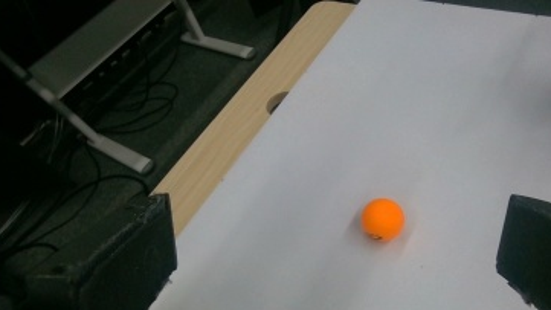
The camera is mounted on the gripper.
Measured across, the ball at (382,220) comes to 41 millimeters.
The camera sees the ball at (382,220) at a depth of 301 millimeters.
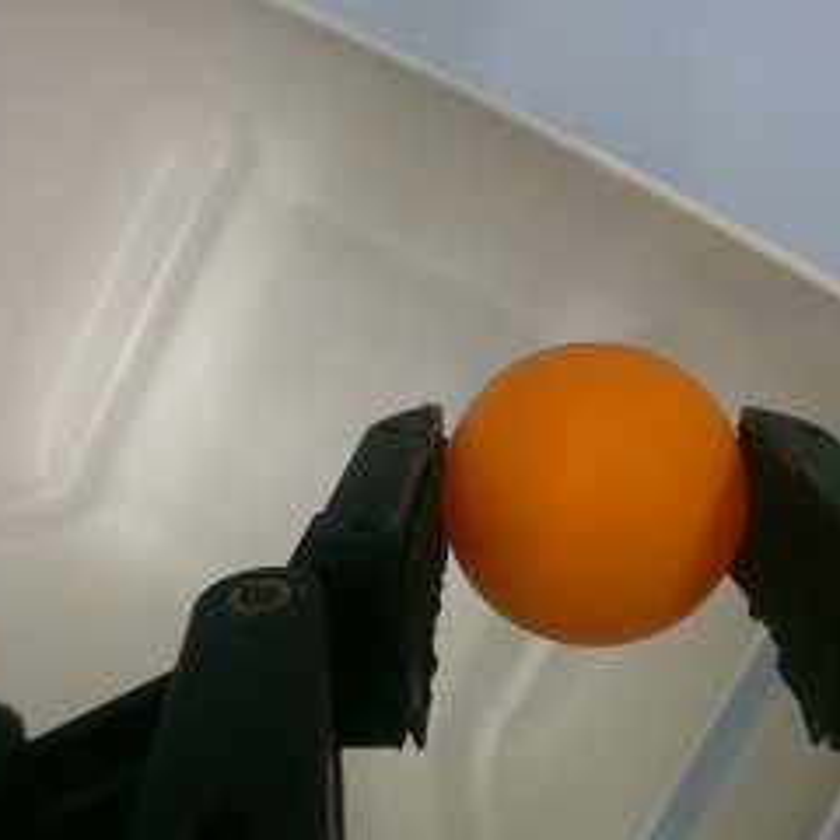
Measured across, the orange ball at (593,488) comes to 34 millimeters.
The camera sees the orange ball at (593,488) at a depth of 76 millimeters.
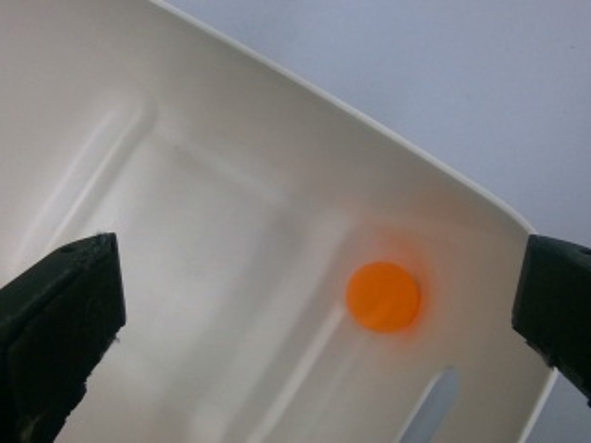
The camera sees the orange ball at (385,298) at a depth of 247 millimeters.
